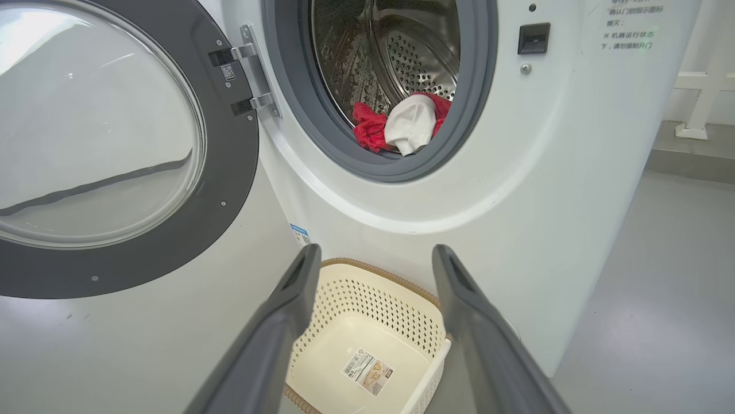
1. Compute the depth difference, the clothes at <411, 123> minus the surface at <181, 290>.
-372 mm
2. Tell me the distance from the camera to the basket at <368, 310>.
571 mm
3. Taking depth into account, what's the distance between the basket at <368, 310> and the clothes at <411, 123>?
362 mm
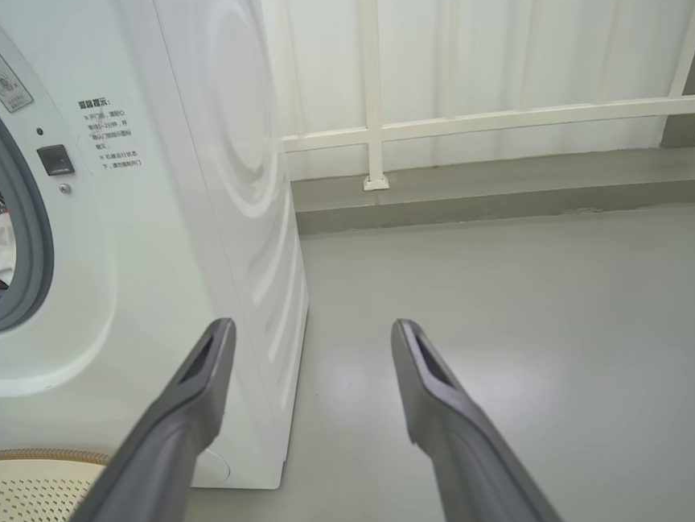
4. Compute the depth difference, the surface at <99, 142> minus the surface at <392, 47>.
-870 mm
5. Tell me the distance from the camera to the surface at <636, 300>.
802 mm
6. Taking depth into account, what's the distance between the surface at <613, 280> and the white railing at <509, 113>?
536 mm
